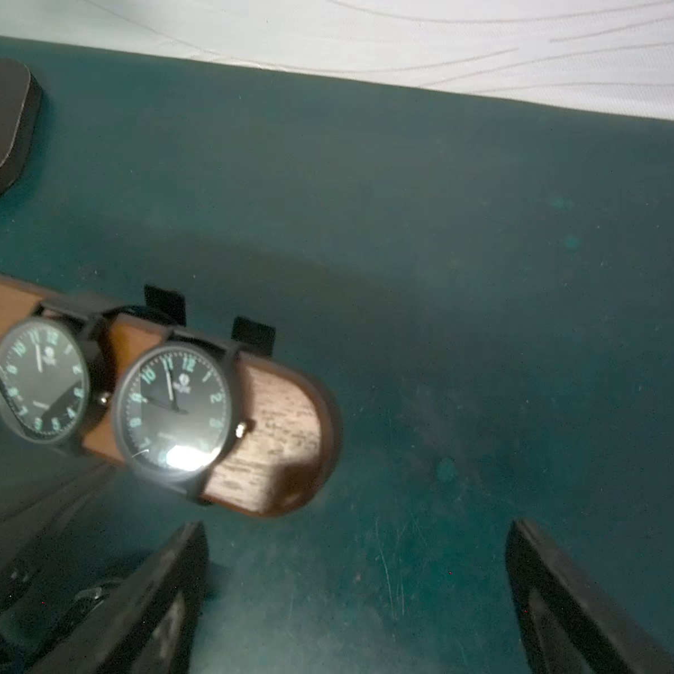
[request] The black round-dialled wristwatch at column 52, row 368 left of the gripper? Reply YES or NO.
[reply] YES.
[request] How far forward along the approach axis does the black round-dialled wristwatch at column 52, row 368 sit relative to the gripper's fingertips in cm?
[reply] Approximately 4.2 cm.
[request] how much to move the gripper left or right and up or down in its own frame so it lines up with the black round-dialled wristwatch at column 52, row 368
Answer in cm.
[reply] Left: 10.0 cm, up: 2.1 cm.
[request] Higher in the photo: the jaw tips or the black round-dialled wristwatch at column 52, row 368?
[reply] The black round-dialled wristwatch at column 52, row 368.
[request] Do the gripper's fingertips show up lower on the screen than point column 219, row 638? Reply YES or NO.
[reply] NO.
